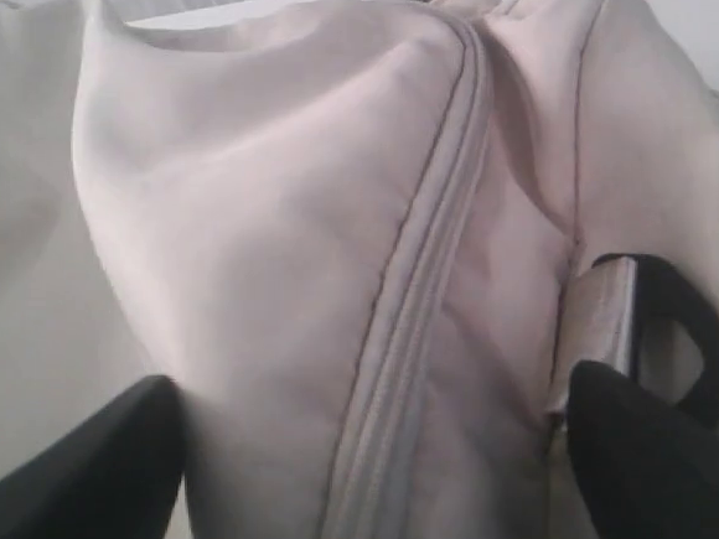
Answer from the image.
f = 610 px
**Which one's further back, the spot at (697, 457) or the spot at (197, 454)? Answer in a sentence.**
The spot at (197, 454) is further.

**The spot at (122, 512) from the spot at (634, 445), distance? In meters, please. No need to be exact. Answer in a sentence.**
That's roughly 0.08 m.

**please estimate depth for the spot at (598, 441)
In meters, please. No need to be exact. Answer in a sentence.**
Its depth is about 0.11 m.

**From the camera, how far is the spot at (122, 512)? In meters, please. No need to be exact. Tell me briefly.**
0.10 m from the camera.

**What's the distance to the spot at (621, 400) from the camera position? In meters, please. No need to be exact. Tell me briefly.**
0.10 m, roughly.

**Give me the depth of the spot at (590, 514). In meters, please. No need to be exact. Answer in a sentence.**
It's roughly 0.11 m from the lens.

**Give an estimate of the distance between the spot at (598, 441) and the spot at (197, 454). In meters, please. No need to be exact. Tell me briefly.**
Estimated: 0.07 m.

